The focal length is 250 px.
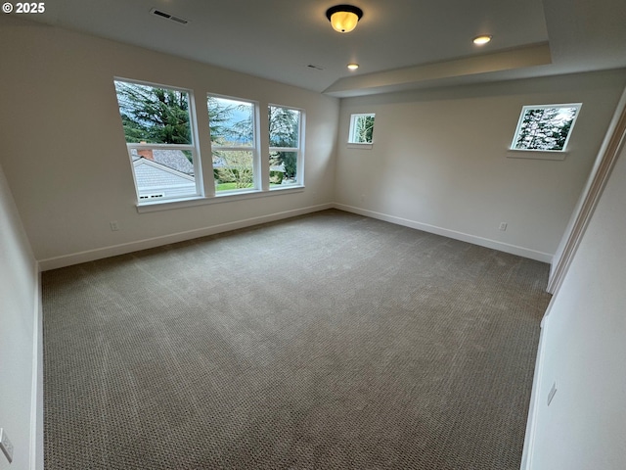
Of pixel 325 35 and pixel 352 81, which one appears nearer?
pixel 325 35

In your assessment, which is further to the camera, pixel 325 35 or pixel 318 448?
pixel 325 35

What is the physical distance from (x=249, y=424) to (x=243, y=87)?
400cm

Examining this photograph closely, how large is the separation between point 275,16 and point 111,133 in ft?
7.01

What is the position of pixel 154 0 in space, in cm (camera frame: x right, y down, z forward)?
(-128, -189, 203)

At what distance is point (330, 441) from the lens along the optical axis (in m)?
1.27

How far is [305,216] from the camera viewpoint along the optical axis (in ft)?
16.7

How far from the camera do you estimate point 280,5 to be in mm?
2094

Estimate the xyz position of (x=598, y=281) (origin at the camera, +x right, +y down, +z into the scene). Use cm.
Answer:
(132, 21, 116)

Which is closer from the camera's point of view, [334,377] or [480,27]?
[334,377]

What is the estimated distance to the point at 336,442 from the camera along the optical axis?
127 centimetres

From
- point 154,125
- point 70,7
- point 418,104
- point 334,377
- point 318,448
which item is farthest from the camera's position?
point 418,104

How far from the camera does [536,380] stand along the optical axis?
1.63 m

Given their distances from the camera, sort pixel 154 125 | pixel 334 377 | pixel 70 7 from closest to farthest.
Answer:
1. pixel 334 377
2. pixel 70 7
3. pixel 154 125

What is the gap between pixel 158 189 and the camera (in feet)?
11.1

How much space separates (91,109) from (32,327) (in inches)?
85.6

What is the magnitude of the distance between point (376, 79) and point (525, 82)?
1898mm

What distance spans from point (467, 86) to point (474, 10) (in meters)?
1.85

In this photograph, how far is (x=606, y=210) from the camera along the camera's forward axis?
1.39m

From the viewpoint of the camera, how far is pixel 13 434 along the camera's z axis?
970mm

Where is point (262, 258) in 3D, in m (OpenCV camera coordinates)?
(-0.64, 0.30, 3.19)

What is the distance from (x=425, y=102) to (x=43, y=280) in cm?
541

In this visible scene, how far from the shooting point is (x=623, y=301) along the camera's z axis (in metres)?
0.85
